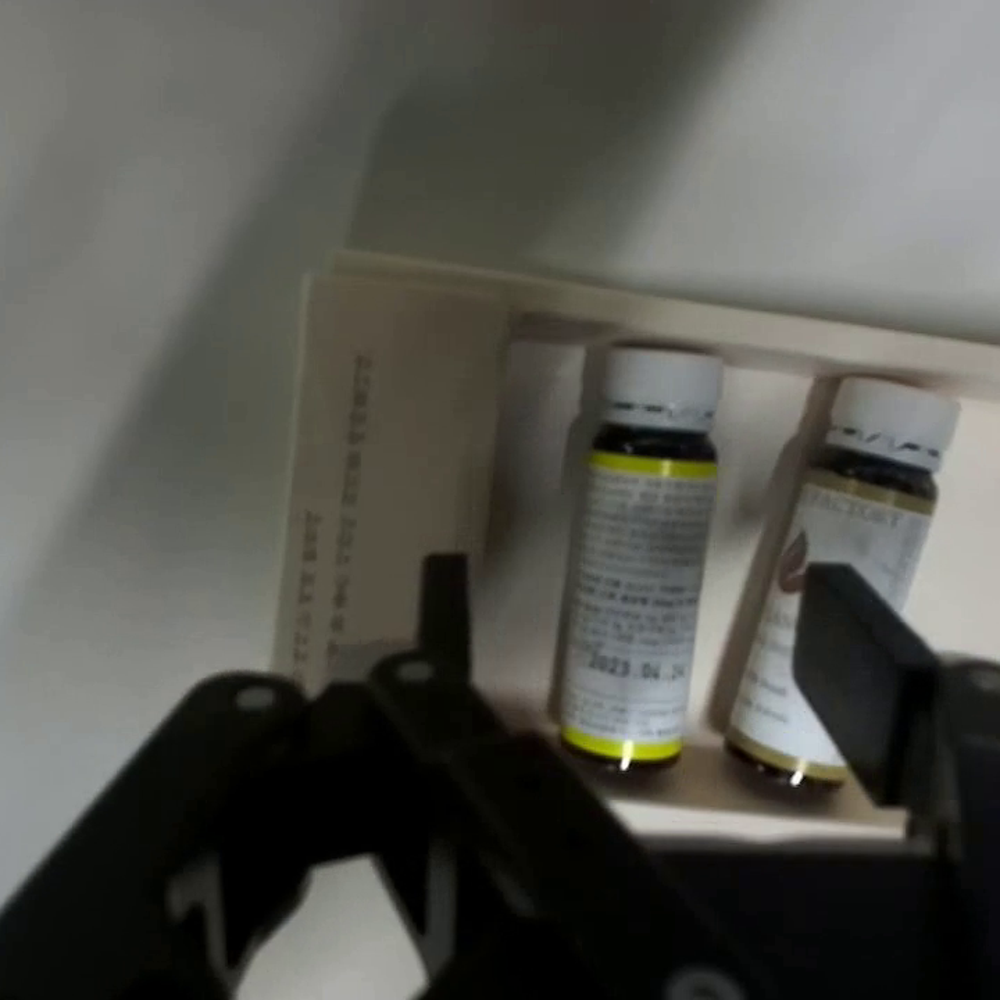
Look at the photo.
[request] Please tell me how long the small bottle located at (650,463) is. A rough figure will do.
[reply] 0.08 m
